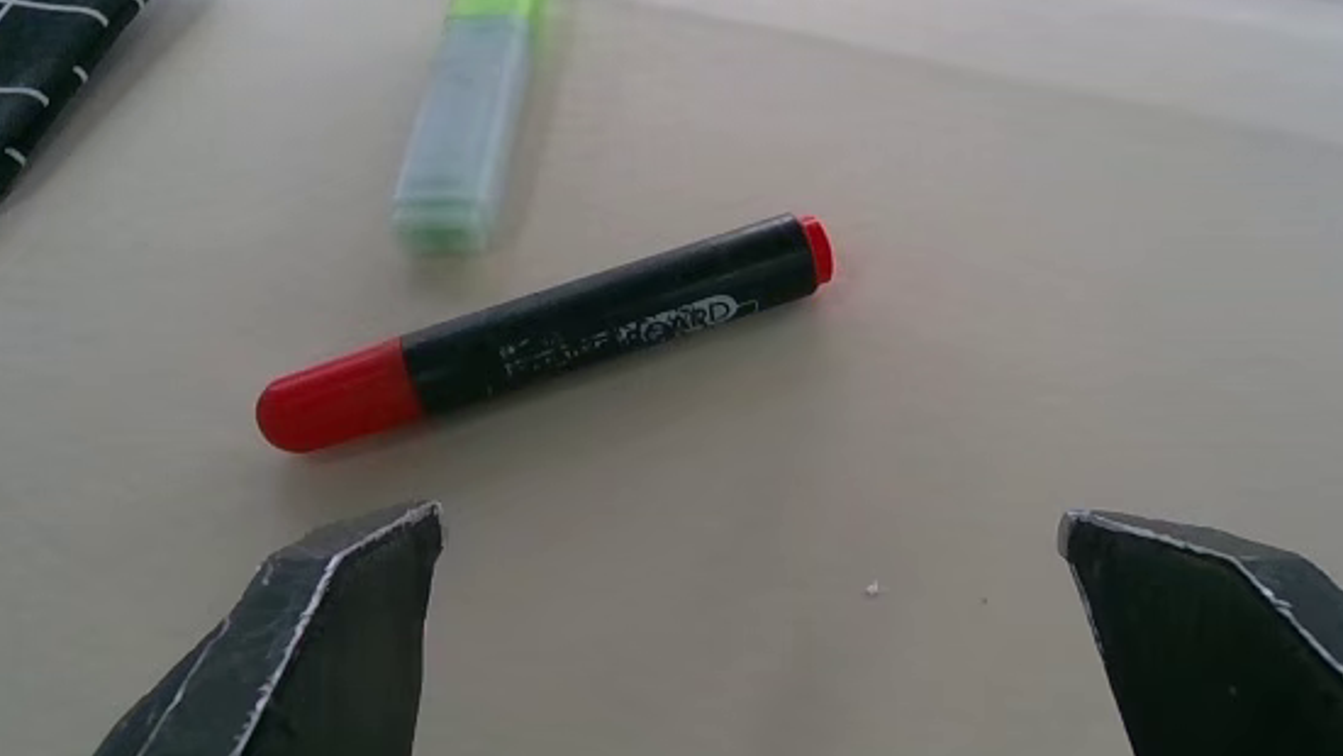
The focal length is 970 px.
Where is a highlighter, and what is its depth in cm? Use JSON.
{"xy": [471, 96], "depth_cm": 22.5}
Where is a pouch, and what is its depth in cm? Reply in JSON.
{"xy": [25, 37], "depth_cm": 25.6}
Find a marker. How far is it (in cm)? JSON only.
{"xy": [544, 328], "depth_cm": 18.5}
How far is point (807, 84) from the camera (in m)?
0.232
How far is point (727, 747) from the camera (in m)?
0.142
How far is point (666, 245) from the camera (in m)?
0.205
